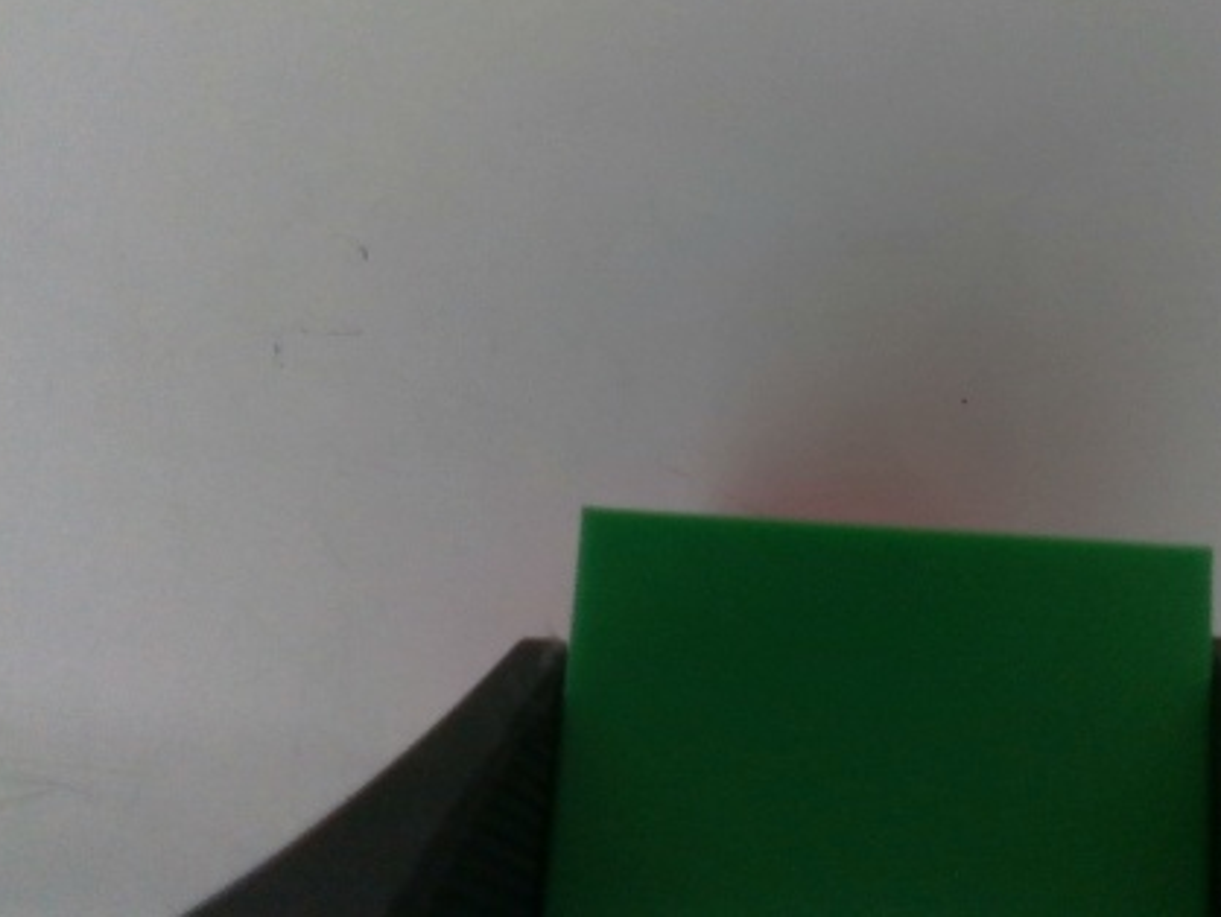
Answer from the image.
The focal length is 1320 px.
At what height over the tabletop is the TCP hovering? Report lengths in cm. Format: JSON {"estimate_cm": 8.7}
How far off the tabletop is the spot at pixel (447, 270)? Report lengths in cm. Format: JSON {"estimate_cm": 0.0}
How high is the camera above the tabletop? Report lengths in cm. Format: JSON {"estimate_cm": 20.7}
